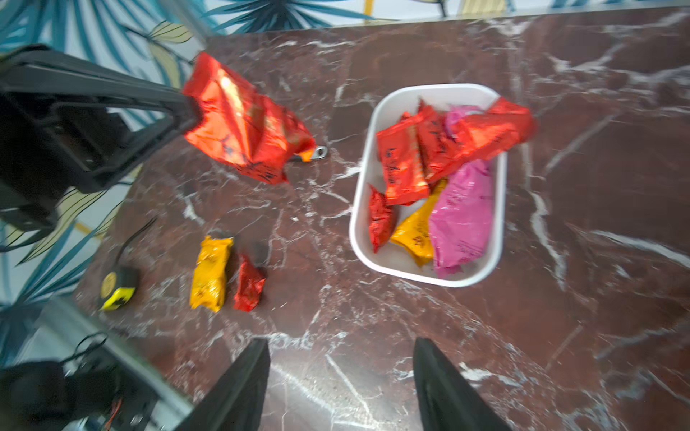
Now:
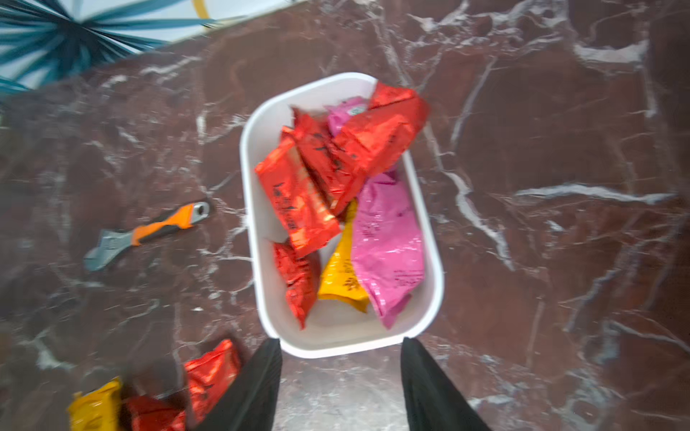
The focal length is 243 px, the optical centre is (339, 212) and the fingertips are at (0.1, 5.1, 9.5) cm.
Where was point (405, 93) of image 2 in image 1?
[522, 110]
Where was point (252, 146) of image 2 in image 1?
[380, 116]
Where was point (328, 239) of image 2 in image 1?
[415, 199]
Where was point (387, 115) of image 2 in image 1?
[500, 121]
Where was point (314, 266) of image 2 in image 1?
[394, 218]
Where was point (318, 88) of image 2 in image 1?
[446, 89]
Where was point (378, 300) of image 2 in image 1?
[439, 254]
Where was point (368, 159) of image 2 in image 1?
[472, 149]
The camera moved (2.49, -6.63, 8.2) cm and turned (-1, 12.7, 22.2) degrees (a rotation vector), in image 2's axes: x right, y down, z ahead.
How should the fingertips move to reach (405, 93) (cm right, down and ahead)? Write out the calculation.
Match in image 1: (522, 110)
Lens distortion: small
Corrected for the turn = (522, 110) rotated by (1, -12.7, -22.2) degrees = (406, 70)
Parallax in y = 70 − 93 = -23 px
Pixels from centre = 70 − 212 = -142 px
Depth = (focal length × move down − pixels from centre × move ahead) / parallax = (243 × (-6.63) − (-142) × 8.2) / (-23) = (-1611.09 − (-1164.4)) / (-23) = -446.69 / (-23) = 19.4 cm
Right of the camera ≈ 5.3 cm
Down from the camera ≈ -8.9 cm
Offset = (right, down, depth) − fingertips = (5.3, -8.9, 19.4) − (0.1, 5.1, 9.5) = (5.2, -14.0, 9.9) cm
If I closed now, would that point be between the fingertips? no
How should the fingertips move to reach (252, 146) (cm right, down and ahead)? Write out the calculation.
Match in image 1: (380, 116)
Lens distortion: small, but non-square pixels can throw off triangulation
Depth ≈ 26.7 cm
Right of the camera ≈ -9.5 cm
Down from the camera ≈ -6.8 cm
Offset = (right, down, depth) − fingertips = (-9.5, -6.8, 26.7) − (0.1, 5.1, 9.5) = (-9.6, -11.9, 17.2) cm
If I closed now, would that point be between the fingertips? no
